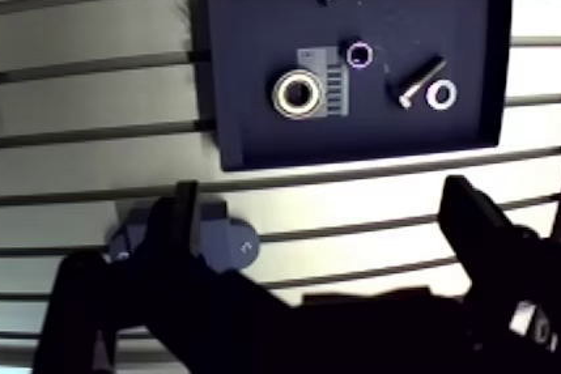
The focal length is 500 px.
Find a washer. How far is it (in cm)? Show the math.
Position in the image: (300, 107)
Endpoints: (272, 94), (322, 94)
Span in the image = 322 - 272 = 50 px
Physical span ≈ 3.4 cm
Depth = focal length * physical span / span in the image = 500 * 3.4 / 50 = 34.0 cm
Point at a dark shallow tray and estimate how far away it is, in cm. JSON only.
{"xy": [421, 15], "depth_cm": 32.6}
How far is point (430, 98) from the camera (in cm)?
34.6
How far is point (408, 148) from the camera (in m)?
0.353
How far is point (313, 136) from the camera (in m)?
0.355
